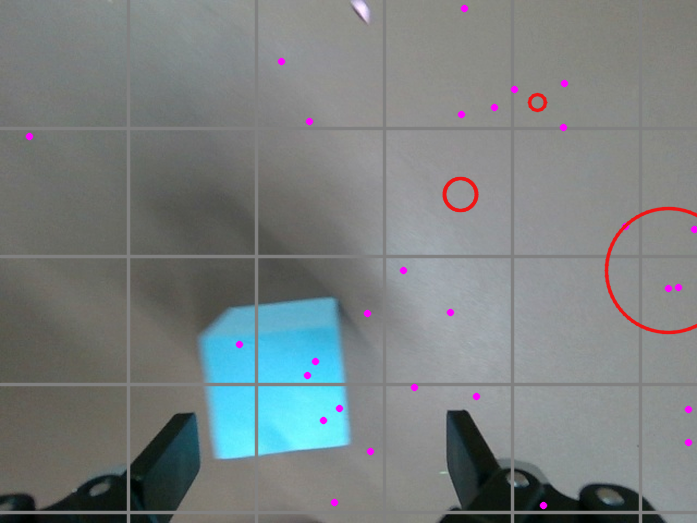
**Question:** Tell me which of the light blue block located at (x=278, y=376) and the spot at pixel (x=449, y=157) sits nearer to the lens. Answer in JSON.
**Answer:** {"answer": "light blue block located at (x=278, y=376)"}

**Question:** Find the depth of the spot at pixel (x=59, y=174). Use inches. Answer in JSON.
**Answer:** {"answer_in": 9.2}

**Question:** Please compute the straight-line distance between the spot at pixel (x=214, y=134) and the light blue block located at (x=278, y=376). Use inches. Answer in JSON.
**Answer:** {"answer_in": 5.4}

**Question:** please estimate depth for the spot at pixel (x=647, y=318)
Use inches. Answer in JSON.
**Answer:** {"answer_in": 10.0}

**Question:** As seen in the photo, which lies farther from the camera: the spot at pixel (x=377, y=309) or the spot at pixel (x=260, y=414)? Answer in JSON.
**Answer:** {"answer": "spot at pixel (x=377, y=309)"}

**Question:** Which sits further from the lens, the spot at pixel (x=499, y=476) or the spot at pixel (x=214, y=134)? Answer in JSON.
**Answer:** {"answer": "spot at pixel (x=214, y=134)"}

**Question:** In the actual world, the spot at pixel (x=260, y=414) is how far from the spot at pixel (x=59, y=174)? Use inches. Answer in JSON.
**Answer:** {"answer_in": 6.9}

